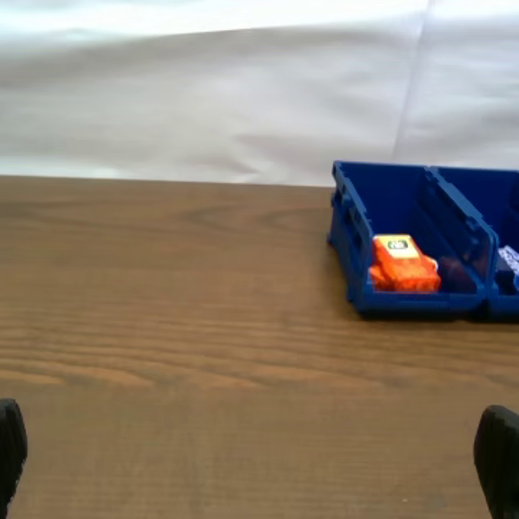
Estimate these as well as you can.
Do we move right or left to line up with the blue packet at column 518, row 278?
right
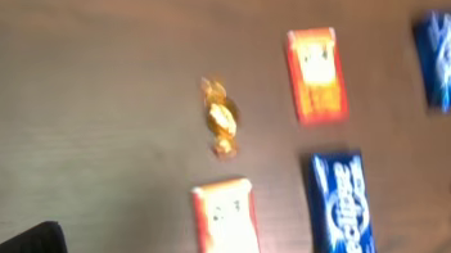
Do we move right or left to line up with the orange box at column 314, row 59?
right
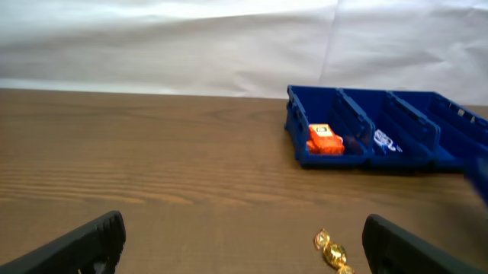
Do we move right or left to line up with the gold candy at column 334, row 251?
right
